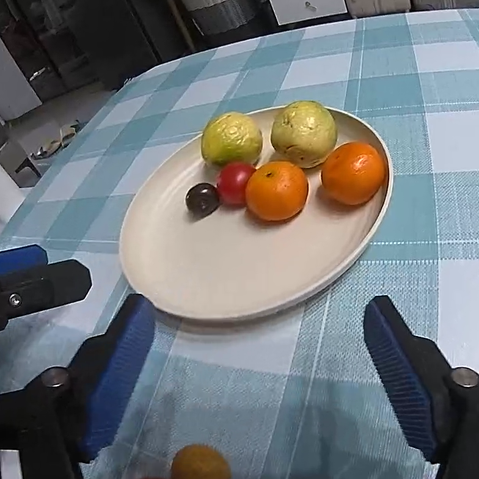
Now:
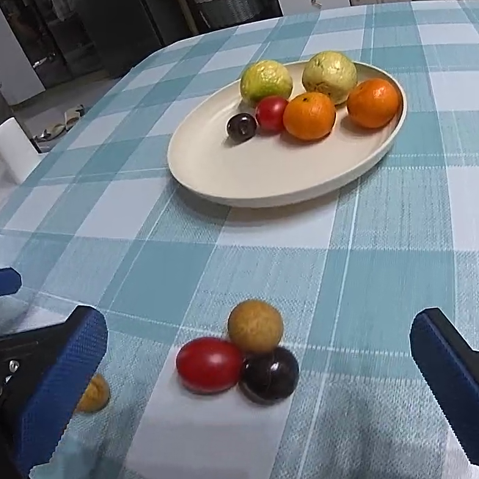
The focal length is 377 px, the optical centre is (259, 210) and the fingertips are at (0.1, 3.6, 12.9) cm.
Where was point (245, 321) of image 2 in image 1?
[190, 469]
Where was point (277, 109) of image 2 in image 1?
[240, 180]
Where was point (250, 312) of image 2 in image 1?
[194, 461]
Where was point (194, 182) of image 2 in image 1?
[145, 280]
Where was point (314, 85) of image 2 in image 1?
[283, 148]
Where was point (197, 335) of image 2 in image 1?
[147, 467]
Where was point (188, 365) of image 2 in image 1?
out of view
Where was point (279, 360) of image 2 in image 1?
out of view
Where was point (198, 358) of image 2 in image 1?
out of view
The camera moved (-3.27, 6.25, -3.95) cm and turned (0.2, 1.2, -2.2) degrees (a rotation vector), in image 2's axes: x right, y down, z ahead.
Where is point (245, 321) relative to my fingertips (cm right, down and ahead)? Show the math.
In image 1: (190, 469)
Lens distortion: too large to triangulate
Depth by eye ≈ 17.2 cm
Right of the camera = (x − centre x) × depth / focal length = (245 − 259) × 17.2 / 377 = -0.6 cm
Down from the camera = (y − centre y) × depth / focal length = (321 − 210) × 17.2 / 377 = 5.1 cm
From the fingertips = (right, down, depth) − fingertips = (-0.6, 5.1, 17.2) − (0.1, 3.6, 12.9) = (-0.7, 1.5, 4.3) cm
Would closing now pinch that exact spot? no
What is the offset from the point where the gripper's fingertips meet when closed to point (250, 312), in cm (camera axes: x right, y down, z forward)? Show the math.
In image 1: (194, 461)
Lens distortion: too large to triangulate
Depth by eye ≈ 17.4 cm
Right of the camera ≈ -0.4 cm
Down from the camera ≈ 4.9 cm
From the fingertips = (right, down, depth) − fingertips = (-0.4, 4.9, 17.4) − (0.1, 3.6, 12.9) = (-0.5, 1.3, 4.5) cm
Would closing now pinch that exact spot? no
